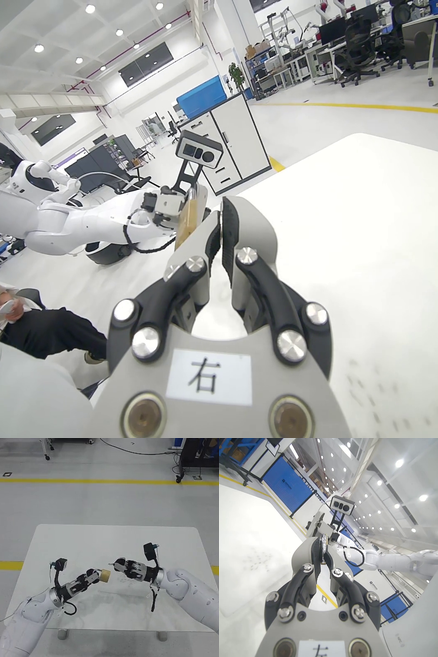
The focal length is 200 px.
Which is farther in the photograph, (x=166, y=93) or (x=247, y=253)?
(x=166, y=93)

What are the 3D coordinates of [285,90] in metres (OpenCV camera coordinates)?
(1.995, -3.843, 5.725)

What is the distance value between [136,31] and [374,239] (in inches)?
296.85

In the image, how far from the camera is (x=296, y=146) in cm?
260.5

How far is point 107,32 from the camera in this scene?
4.300 metres

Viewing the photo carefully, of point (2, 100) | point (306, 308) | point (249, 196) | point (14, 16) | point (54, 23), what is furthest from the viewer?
point (2, 100)

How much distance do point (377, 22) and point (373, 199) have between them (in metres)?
5.345

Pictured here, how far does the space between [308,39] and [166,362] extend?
6.915m

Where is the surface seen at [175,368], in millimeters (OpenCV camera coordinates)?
(-12, 42, 55)

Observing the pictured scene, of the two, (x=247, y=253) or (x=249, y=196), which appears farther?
(x=249, y=196)

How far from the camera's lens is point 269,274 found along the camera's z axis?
82 mm

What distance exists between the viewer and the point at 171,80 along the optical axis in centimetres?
560.5

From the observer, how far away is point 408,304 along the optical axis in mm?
223

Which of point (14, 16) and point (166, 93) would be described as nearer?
point (14, 16)

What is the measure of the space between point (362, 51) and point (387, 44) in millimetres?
404

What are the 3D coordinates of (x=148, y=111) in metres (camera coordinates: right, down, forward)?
(-2.148, -3.330, 5.796)

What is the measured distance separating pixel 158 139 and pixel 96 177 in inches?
102.65

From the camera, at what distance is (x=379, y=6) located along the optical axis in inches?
125.08

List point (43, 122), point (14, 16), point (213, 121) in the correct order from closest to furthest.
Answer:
point (213, 121) → point (14, 16) → point (43, 122)

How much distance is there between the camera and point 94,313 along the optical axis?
1.677 m

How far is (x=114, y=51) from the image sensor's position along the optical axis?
5151 millimetres

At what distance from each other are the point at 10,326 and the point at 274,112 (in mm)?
5186

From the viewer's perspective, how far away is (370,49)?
3.384m
